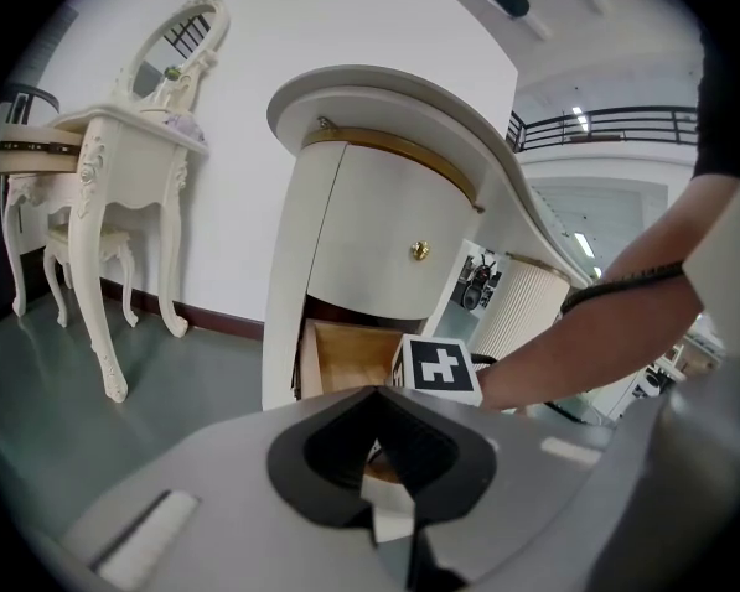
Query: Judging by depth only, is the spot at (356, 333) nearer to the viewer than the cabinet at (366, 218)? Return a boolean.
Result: False
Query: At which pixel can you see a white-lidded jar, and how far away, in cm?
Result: White-lidded jar not found.
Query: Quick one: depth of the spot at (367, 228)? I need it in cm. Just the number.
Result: 23.5
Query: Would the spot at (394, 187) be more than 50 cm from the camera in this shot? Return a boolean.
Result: False
